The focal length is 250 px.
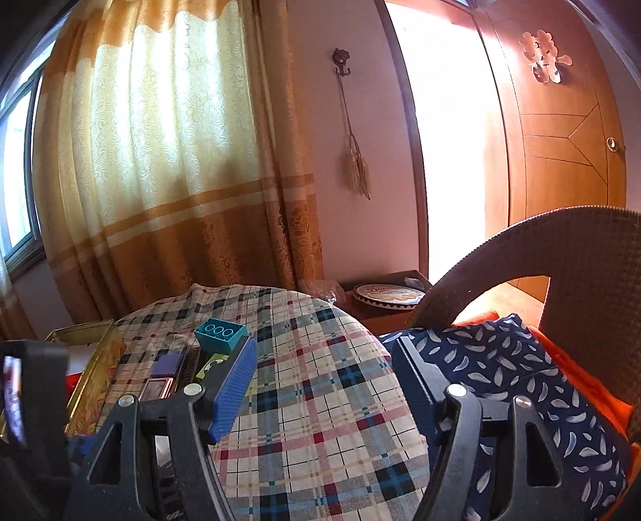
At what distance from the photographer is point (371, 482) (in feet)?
0.382

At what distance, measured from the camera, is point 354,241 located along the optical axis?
90.3cm

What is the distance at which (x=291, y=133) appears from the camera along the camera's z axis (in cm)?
55.3

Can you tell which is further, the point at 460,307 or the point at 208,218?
the point at 208,218

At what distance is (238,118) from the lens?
0.544m

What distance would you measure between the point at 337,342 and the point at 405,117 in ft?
3.068

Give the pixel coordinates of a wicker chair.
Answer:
(561, 255)

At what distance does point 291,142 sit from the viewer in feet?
1.849

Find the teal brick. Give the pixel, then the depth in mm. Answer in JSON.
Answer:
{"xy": [221, 334], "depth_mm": 258}

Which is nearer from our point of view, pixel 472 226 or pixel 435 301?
pixel 435 301

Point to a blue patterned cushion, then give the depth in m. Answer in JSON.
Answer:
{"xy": [512, 385], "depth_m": 0.215}

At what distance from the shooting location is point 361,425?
16.3 cm

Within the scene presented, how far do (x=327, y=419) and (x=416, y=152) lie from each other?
3.272 feet

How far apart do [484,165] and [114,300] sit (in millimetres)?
2034

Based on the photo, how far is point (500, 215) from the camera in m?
1.275

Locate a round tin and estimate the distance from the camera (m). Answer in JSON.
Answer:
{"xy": [388, 295], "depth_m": 0.777}

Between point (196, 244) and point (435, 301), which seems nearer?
point (435, 301)

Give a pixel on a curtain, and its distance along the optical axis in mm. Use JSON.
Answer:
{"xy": [159, 160], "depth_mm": 533}

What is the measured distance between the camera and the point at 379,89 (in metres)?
0.721

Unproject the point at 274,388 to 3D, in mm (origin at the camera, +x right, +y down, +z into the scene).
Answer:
(-47, 109, 219)

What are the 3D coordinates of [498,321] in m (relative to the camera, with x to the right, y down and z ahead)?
(0.293, 0.076, 0.333)

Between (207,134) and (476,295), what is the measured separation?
0.774m
